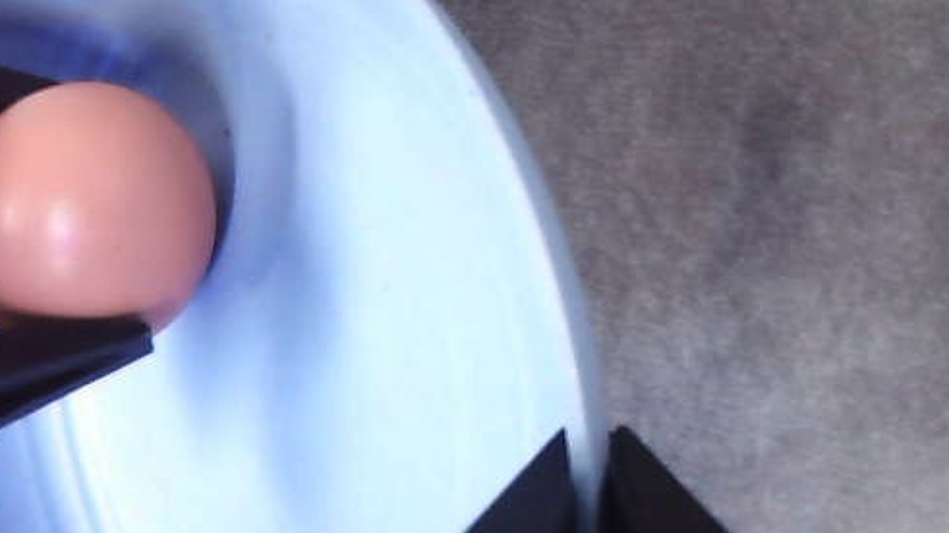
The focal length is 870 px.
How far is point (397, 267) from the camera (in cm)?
14.9
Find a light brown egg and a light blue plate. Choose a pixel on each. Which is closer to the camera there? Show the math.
Light brown egg: at (86, 215), depth ~ 15.3 cm
Light blue plate: at (201, 516), depth ~ 19.1 cm
Compare the depths: 15.3 < 19.1
Closer to the camera: light brown egg
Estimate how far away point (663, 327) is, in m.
0.231
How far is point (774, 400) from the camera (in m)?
0.212
